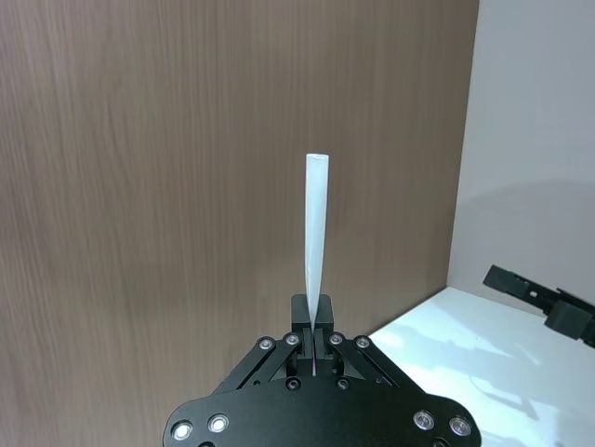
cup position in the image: no cup visible
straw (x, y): (315, 241)
